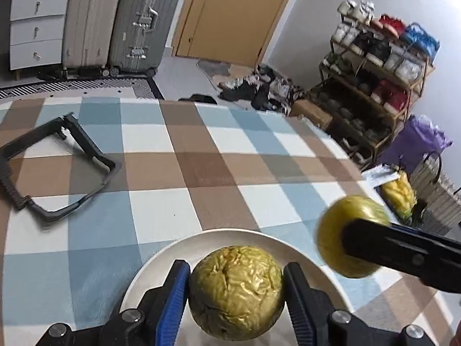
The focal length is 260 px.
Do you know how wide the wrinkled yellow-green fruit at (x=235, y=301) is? 0.040 metres
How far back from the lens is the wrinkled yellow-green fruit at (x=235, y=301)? 0.098 metres
